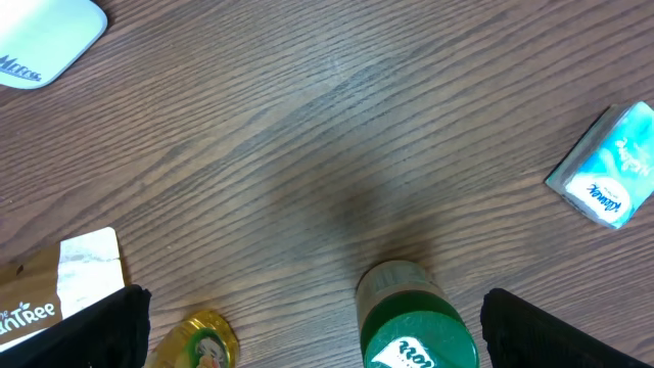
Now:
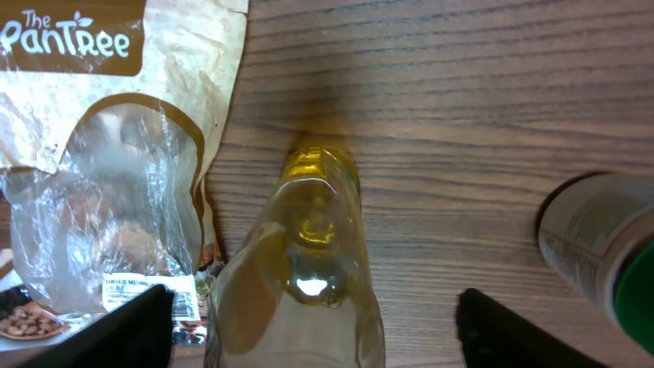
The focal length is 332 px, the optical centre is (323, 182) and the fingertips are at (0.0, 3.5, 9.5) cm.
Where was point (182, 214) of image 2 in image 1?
out of view
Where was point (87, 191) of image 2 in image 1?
out of view
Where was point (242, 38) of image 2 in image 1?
[121, 272]
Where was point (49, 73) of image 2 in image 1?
[13, 340]
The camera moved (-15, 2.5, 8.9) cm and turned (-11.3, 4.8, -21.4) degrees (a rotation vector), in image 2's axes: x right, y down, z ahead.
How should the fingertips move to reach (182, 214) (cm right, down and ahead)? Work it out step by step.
Same point in image 1: out of view, so can't triangulate
Estimated depth ≈ 17.4 cm
Right of the camera = (x - centre x) × depth / focal length = (182 - 323) × 17.4 / 332 = -7.4 cm
Down from the camera = (y - centre y) × depth / focal length = (214 - 182) × 17.4 / 332 = 1.7 cm
Offset = (right, down, depth) - fingertips = (-7.4, 1.7, 17.4) - (0.0, 3.5, 9.5) = (-7.4, -1.8, 7.9) cm
If I closed now, would that point be between the fingertips? no
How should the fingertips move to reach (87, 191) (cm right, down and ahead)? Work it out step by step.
Same point in image 1: out of view, so can't triangulate
Estimated depth ≈ 17.1 cm
Right of the camera = (x - centre x) × depth / focal length = (87 - 323) × 17.1 / 332 = -12.2 cm
Down from the camera = (y - centre y) × depth / focal length = (191 - 182) × 17.1 / 332 = 0.5 cm
Offset = (right, down, depth) - fingertips = (-12.2, 0.5, 17.1) - (0.0, 3.5, 9.5) = (-12.2, -3.0, 7.6) cm
If I closed now, would that point be between the fingertips? no
